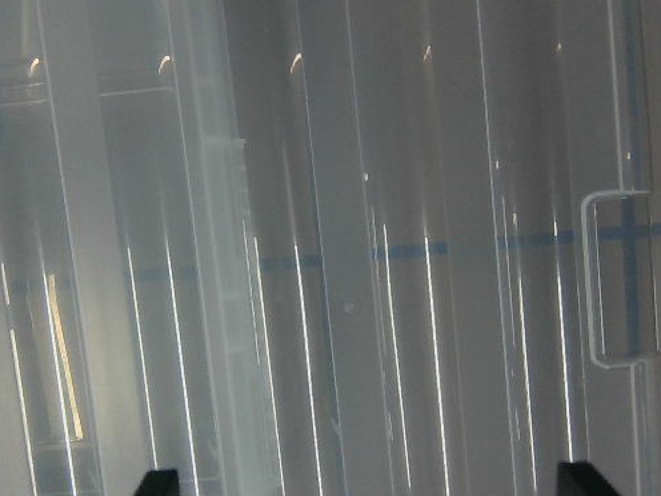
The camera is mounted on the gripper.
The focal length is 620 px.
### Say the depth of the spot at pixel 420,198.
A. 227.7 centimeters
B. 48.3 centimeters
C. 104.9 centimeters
B

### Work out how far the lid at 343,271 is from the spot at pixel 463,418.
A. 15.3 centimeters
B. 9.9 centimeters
A

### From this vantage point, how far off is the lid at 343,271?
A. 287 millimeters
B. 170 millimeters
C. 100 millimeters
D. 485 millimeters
D

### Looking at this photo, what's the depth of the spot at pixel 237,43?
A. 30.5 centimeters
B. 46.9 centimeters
B

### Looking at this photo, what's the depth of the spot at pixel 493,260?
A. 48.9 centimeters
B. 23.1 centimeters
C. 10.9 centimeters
A

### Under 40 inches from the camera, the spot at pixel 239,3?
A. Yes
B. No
A

